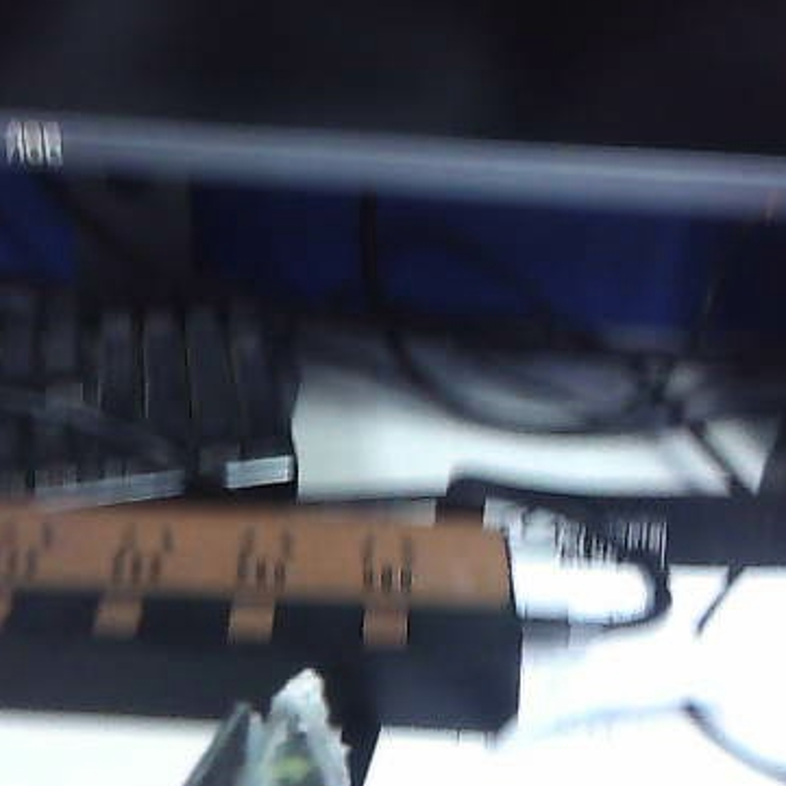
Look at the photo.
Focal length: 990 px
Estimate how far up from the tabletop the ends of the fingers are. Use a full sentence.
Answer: The tool tip's height over the tabletop is 0.172 m.
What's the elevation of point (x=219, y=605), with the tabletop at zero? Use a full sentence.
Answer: Point (x=219, y=605) is 0.030 m above the tabletop.
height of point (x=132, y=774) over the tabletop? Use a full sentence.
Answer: Relative to the tabletop, the height of point (x=132, y=774) is 0.000 m.
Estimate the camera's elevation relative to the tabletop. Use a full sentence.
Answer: The camera is 0.247 m above the tabletop.
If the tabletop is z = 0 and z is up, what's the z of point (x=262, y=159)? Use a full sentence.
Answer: Point (x=262, y=159) is 0.139 m above the tabletop.
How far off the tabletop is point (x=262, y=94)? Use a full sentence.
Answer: Measured up from the tabletop, point (x=262, y=94) is at 0.163 m.
